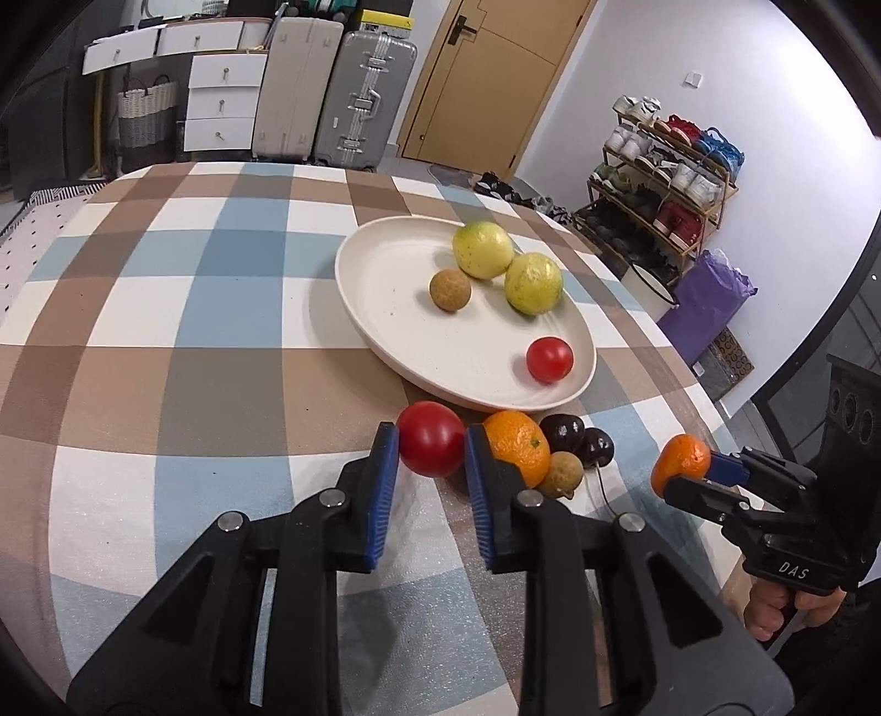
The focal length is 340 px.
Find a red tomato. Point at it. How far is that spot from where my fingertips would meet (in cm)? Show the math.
Where the fingertips would meet: at (430, 433), depth ≈ 13.1 cm
Red tomato: at (433, 431), depth ≈ 13.0 cm
Ahead = object depth - fingertip depth = 13.0 - 13.1 = -0.1 cm
Right of the fingertips ≈ 0.1 cm
Down from the fingertips ≈ -0.1 cm
Total distance = √(ahead² + right² + down²) = √((-0.1)² + 0.1² + (-0.1)²) = 0.2 cm
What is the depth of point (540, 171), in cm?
285.2
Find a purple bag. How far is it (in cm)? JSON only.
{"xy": [714, 289], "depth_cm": 116.3}
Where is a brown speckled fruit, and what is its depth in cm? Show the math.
Pixel: (451, 287)
Edge pixels: (450, 269), (450, 312)
Apparent size = 312 - 269 = 43 px
Physical size ≈ 3.6 cm
Depth = focal length · physical size / apparent size = 340 · 3.6 / 43 = 28.5 cm
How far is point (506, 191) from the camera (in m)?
2.411
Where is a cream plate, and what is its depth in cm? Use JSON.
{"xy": [466, 356], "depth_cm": 26.3}
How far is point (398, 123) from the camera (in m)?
2.358
